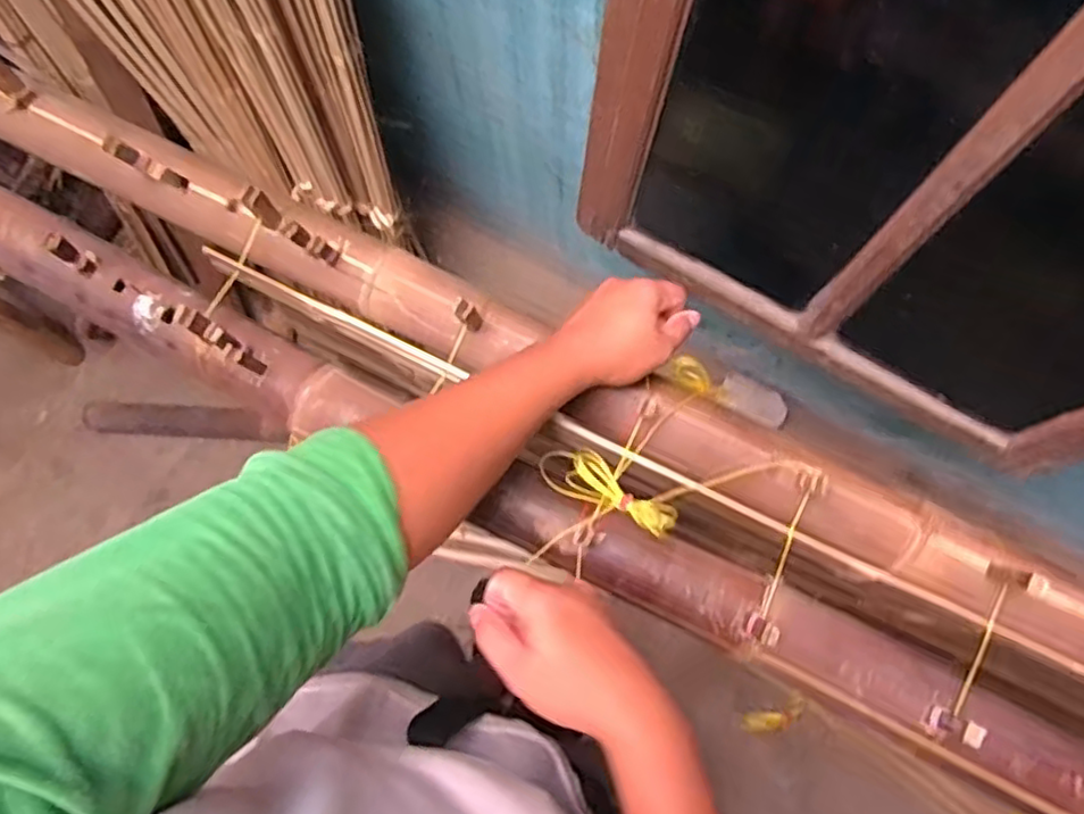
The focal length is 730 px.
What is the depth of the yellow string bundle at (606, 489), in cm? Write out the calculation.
Edges: (544, 455), (676, 522)
Real size ≈ 11.6 cm
Size in pixels = √((676 − 544)² + (522 − 455)²) = 148 px
Distance = focal length × real size / size in pixels = 730 × 11.6 / 148 = 57.2 cm
